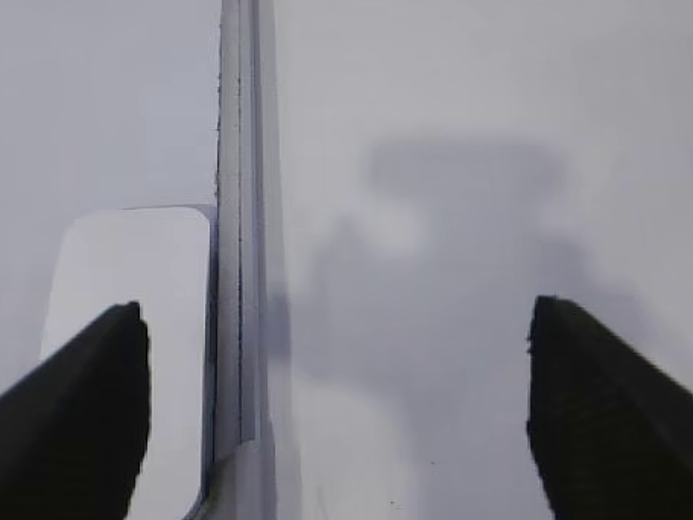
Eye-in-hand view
[request] Point (330, 508) and point (260, 11): which is further from the camera? Use a full sentence.
[reply] Of point (330, 508) and point (260, 11), the one with the larger depth is point (260, 11).
[request] Give me the depth of point (222, 488). Measure in cm. Use a full sentence.
[reply] From the lens, point (222, 488) is about 27 cm away.
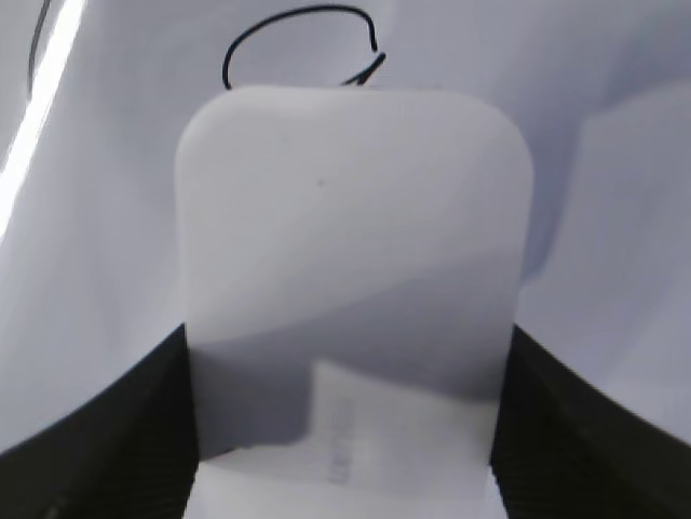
[request] The eraser located at (346, 239) and point (649, 302): which is further from the camera? Use a full sentence.
[reply] Of the eraser located at (346, 239) and point (649, 302), the one with the larger depth is point (649, 302).
[request] Give me the depth of point (70, 76). Measure in cm. Use a full sentence.
[reply] From the lens, point (70, 76) is about 21 cm away.
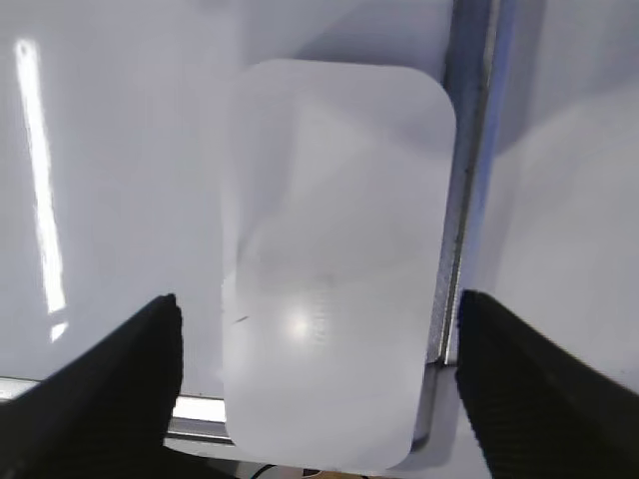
[request] Point (99, 416) and the eraser located at (333, 260): which is further from the camera? Use a full sentence.
[reply] Of point (99, 416) and the eraser located at (333, 260), the one with the larger depth is the eraser located at (333, 260).
[request] Give me the depth of point (378, 67). Measure in cm. Use a full sentence.
[reply] From the lens, point (378, 67) is about 13 cm away.
